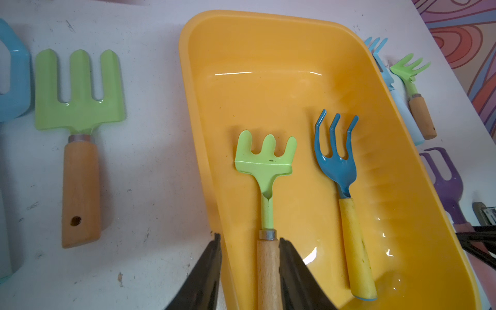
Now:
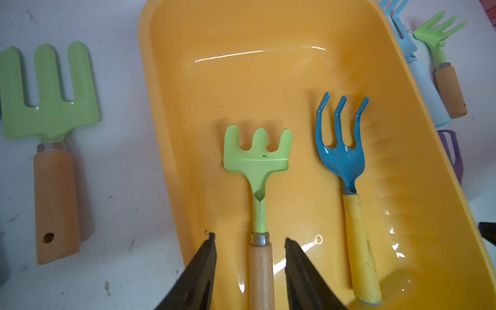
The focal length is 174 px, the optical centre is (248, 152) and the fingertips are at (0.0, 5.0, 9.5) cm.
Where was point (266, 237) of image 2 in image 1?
[273, 233]
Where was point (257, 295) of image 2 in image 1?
[267, 287]
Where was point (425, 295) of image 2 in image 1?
[413, 293]
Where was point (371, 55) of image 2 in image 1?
[359, 82]
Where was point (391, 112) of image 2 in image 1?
[377, 129]
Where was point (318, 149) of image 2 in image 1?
[317, 158]
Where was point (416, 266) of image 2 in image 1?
[404, 268]
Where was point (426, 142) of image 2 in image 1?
[407, 155]
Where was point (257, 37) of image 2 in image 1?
[265, 60]
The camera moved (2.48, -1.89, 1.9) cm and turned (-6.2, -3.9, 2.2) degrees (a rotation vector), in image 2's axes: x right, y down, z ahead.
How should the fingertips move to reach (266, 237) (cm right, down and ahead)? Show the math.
In image 1: (273, 233)
Lens distortion: small
Without the rotation = (273, 233) rotated by (6.2, 3.9, -2.2) degrees = (287, 211)
Disparity in y = 211 - 237 = -26 px
Pixels from centre = 211 - 152 = 59 px
Depth = (focal length * move down - pixels from centre * move ahead) / disparity = (174 * (-1.89) - 59 * 1.9) / (-26) = (-328.86 - 112.1) / (-26) = -440.96 / (-26) = 17.0 cm
Right of the camera ~ 1.8 cm
Down from the camera ~ 7.8 cm
Offset = (right, down, depth) - fingertips = (1.8, 7.8, 17.0) - (0.0, 5.0, 9.5) = (1.8, 2.8, 7.5) cm
Between the fingers? no
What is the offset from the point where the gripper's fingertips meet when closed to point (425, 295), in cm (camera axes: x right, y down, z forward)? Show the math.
In image 1: (413, 293)
Lens distortion: small
Without the rotation = (413, 293) rotated by (6.2, 3.9, -2.2) degrees = (428, 266)
Disparity in y = 266 - 295 = -29 px
Pixels from centre = 266 - 152 = 114 px
Depth = (focal length * move down - pixels from centre * move ahead) / disparity = (174 * (-1.89) - 114 * 1.9) / (-29) = (-328.86 - 216.6) / (-29) = -545.46 / (-29) = 18.8 cm
Right of the camera ~ 19.2 cm
Down from the camera ~ 14.6 cm
Offset = (right, down, depth) - fingertips = (19.2, 14.6, 18.8) - (0.0, 5.0, 9.5) = (19.2, 9.6, 9.3) cm
Between the fingers? no
